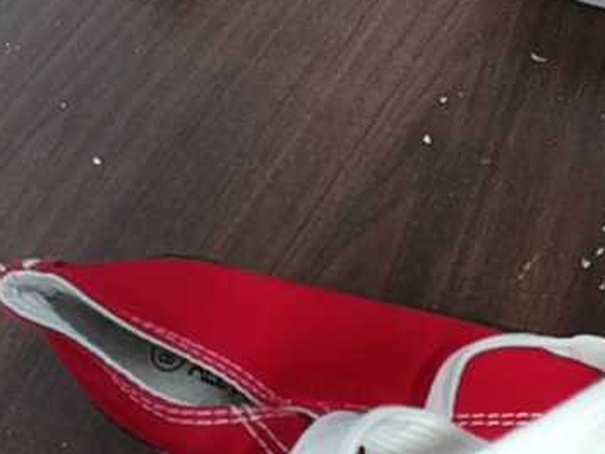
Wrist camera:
Q: What's the camera's distance to the spot at (376, 244)?
A: 35.1cm B: 20.7cm
A: B
Q: Need depth of the spot at (14, 439) from the camera.
A: 20.2cm B: 42.4cm
A: A
Q: Tell me how far into the scene the spot at (329, 155) sits, measured from the camera.
A: 23.1cm B: 10.8cm C: 49.3cm D: 105.5cm
A: A
Q: distance camera the spot at (521, 120)
A: 10.8cm B: 21.9cm
A: B
Q: the spot at (261, 352) further from lens than the spot at (357, 262)
A: Yes B: No
A: B
